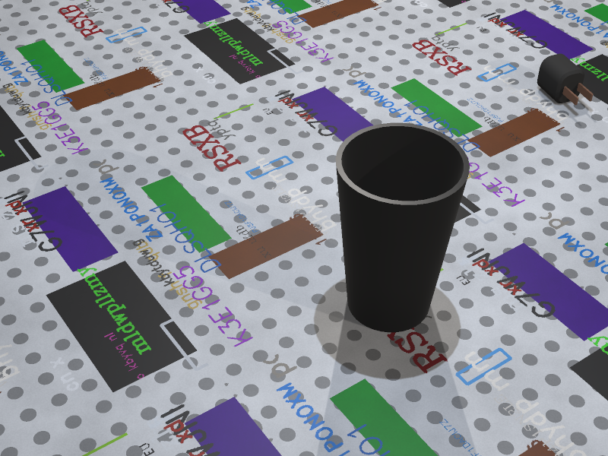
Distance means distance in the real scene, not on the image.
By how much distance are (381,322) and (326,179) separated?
0.14 meters

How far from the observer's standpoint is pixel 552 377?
517 mm

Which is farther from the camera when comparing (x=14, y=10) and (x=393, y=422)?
(x=14, y=10)

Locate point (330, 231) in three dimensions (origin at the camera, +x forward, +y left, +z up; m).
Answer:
(0.604, -0.017, -0.002)

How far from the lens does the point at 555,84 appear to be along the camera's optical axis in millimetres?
701

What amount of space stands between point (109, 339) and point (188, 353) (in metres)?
0.05

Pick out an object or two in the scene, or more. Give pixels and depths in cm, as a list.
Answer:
- plug [562, 80]: 69.6 cm

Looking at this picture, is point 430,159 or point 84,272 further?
point 84,272

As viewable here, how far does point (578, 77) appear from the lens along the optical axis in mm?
701

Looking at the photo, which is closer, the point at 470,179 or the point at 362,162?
the point at 362,162

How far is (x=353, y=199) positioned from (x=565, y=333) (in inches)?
6.23

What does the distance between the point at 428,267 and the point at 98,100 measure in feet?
1.06

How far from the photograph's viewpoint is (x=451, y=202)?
18.69 inches

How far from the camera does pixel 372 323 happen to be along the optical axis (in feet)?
1.76

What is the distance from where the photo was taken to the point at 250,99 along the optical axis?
71.3 cm

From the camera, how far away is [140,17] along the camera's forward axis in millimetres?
803

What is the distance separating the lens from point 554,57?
71.0 cm

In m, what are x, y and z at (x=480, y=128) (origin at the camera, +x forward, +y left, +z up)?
(0.689, -0.128, 0.072)
